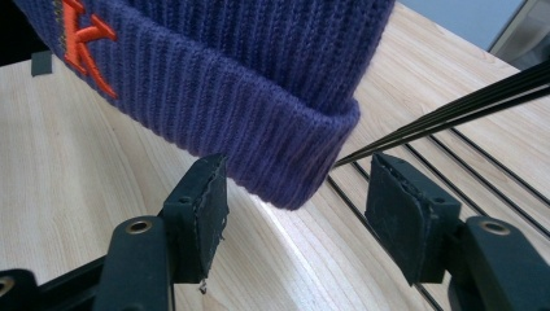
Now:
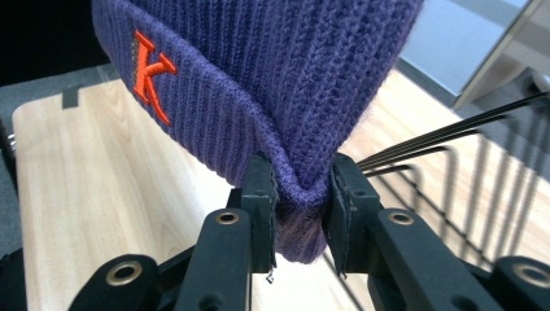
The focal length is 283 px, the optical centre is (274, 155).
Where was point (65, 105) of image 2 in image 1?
[35, 73]
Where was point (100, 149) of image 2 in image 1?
[80, 122]
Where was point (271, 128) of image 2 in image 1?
moved
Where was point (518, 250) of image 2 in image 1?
out of view
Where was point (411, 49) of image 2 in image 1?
hidden
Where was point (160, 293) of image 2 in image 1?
on the gripper
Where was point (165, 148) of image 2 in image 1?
hidden
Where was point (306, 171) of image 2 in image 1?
moved
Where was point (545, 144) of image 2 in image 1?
out of view
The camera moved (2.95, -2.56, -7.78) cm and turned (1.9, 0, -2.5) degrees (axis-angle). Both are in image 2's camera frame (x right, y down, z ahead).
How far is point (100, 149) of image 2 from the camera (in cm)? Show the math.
In image 1: (80, 122)
Lens distortion: small
Without the rotation = (80, 122) rotated by (-1.9, 0, 2.5) degrees = (82, 123)
Parallax in y = 123 - 149 = -26 px
Pixels from centre = 123 - 155 = -32 px
Depth = (focal length × move down - pixels from centre × move ahead) / parallax = (283 × (-2.56) - (-32) × (-7.78)) / (-26) = (-724.48 - 248.96) / (-26) = -973.44 / (-26) = 37.4 cm
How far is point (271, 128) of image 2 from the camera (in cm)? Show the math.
In image 1: it moved, so can't triangulate
Depth by eye ≈ 9.9 cm
